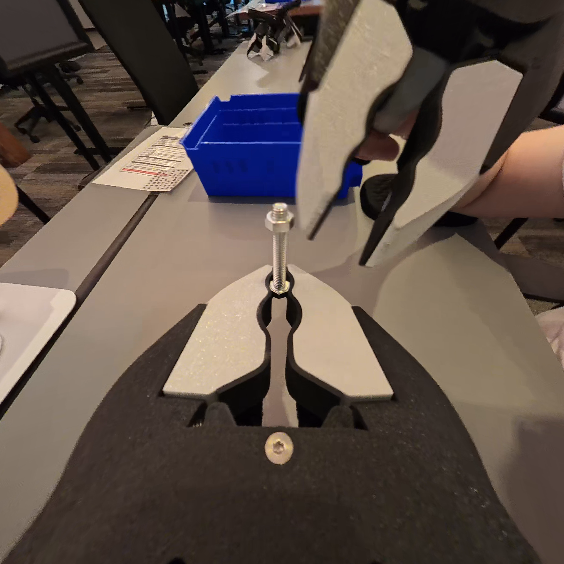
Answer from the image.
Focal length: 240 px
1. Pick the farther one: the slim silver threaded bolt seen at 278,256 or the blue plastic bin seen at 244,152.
the blue plastic bin
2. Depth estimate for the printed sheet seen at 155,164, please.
54.2 centimeters
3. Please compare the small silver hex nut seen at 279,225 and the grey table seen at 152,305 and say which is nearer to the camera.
the small silver hex nut
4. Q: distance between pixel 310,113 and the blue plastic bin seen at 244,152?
31.9 centimeters
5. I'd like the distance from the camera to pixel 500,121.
9.2 centimeters
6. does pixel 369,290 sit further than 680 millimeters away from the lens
no
